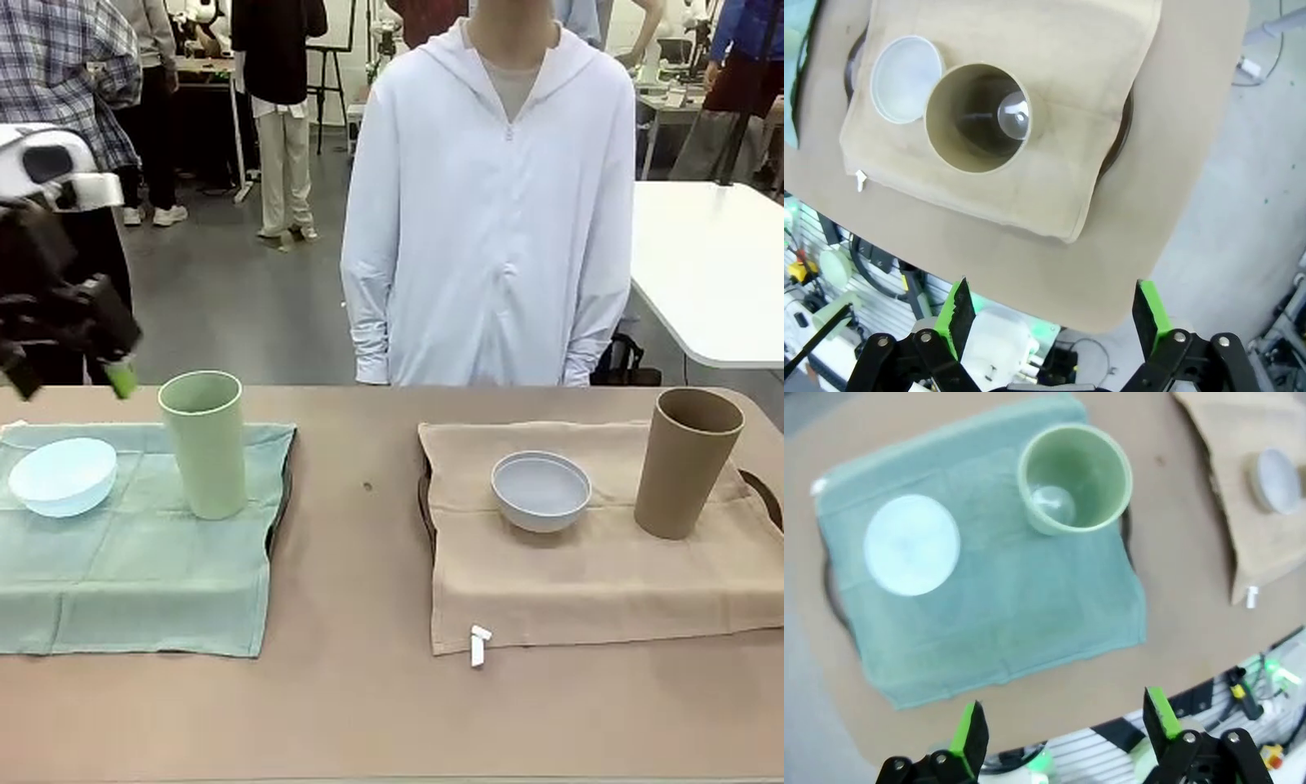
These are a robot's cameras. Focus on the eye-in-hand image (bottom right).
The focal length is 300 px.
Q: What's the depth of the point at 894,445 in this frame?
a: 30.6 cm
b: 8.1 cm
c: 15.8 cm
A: a
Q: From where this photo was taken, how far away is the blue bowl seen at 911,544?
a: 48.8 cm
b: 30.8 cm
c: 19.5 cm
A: b
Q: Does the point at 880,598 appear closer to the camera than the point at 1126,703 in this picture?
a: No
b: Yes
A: b
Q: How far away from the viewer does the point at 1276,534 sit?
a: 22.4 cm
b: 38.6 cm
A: b
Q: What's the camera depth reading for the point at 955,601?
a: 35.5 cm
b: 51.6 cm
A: a
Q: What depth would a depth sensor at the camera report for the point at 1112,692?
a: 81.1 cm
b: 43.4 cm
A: b
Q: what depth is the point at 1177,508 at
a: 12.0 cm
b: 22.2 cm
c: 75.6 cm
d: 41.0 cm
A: d
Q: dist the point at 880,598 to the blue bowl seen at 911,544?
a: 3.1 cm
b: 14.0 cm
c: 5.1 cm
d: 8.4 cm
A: d
